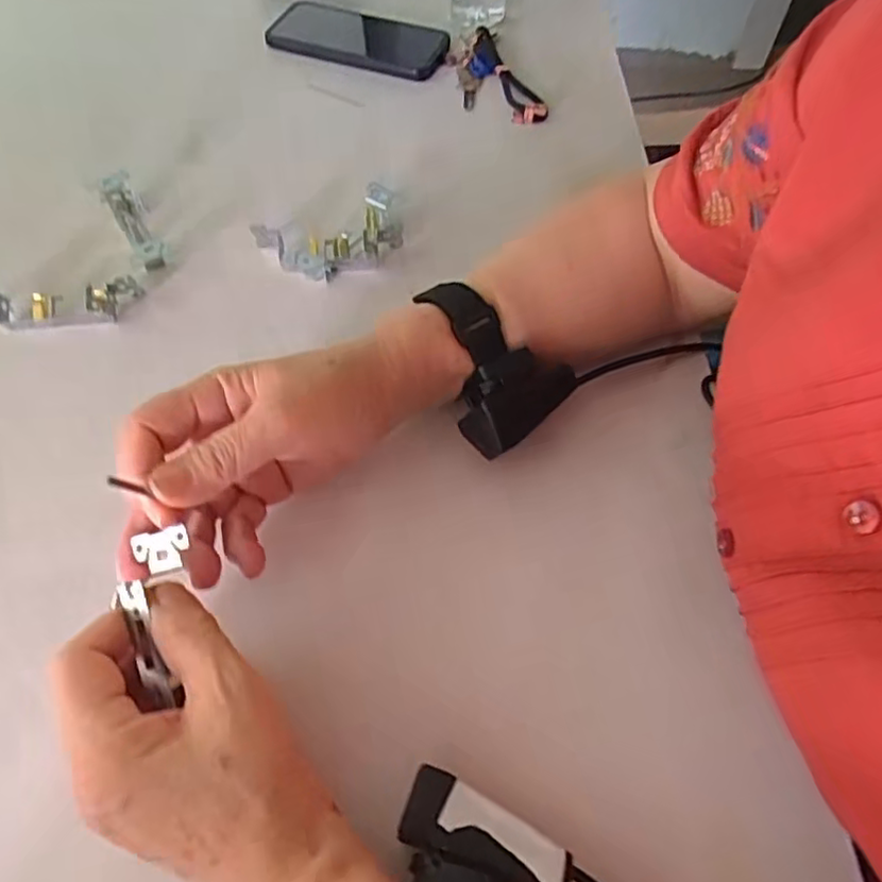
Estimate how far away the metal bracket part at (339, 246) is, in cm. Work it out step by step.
Edges: (257, 247), (395, 199)
Real size ~ 10.6 cm
Size in the image = sqrt((395 - 257)**2 + (247 - 199)**2) = 146 px
Focal length ~ 670 px
Distance from the camera = focal length * real size / size in the image = 670 * 10.6 / 146 = 48.6 cm
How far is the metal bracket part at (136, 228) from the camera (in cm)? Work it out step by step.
Edges: (109, 177), (159, 269)
Real size ~ 7.6 cm
Size in the image = sqrt((159 - 109)**2 + (269 - 177)**2) = 105 px
Distance from the camera = focal length * real size / size in the image = 670 * 7.6 / 105 = 48.5 cm
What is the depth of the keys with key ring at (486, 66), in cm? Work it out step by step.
Edges: (475, 30), (544, 121)
Real size ~ 10.7 cm
Size in the image = sqrt((544 - 475)**2 + (121 - 30)**2) = 114 px
Distance from the camera = focal length * real size / size in the image = 670 * 10.7 / 114 = 62.9 cm
